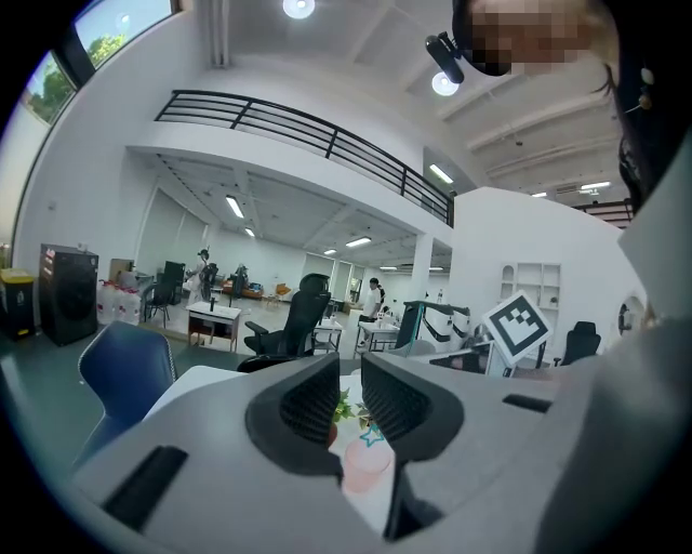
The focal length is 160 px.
Which is nearer to us in this shot, pixel <292, 343> or pixel <446, 282>? -> Pixel <292, 343>
Which of the two, pixel <461, 234> or pixel <354, 385>, is further from the camera? -> Pixel <461, 234>
So how far away from us is pixel <422, 163> in this picture? -> Approximately 3.19 meters
Compare pixel <435, 341> with pixel <372, 274>: which one is closer to the camera? -> Pixel <435, 341>
